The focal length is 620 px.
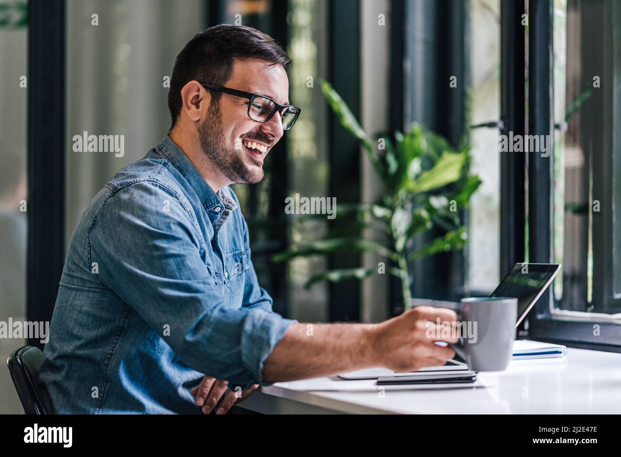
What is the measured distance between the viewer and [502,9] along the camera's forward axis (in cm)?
220

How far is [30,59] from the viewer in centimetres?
249

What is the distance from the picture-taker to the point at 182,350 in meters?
1.07

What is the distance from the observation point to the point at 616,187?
196 centimetres

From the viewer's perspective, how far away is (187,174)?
1396 millimetres

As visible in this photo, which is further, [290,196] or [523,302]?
[290,196]

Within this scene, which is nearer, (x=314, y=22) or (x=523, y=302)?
(x=523, y=302)

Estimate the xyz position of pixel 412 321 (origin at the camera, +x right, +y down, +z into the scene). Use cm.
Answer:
(17, 15, 102)

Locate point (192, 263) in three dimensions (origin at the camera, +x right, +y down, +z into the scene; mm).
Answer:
(-211, 62, 1113)

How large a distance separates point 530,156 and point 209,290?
1422 mm

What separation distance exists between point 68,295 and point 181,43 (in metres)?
2.44

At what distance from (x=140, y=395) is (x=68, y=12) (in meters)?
2.08

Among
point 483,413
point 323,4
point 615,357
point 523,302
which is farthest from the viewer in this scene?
point 323,4

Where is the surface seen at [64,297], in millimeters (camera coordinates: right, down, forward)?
(-490, 138, 1242)

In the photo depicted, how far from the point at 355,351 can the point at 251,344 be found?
0.17 m

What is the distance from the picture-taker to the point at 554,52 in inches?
83.3

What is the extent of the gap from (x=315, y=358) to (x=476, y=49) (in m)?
2.53

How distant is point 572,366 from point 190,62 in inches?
44.3

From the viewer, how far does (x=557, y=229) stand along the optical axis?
2115mm

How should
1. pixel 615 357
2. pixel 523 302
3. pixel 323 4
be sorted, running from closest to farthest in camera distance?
pixel 523 302 < pixel 615 357 < pixel 323 4

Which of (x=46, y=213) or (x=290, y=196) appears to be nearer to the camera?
(x=46, y=213)

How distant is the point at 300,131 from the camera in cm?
379

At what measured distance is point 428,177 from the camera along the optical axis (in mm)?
2846
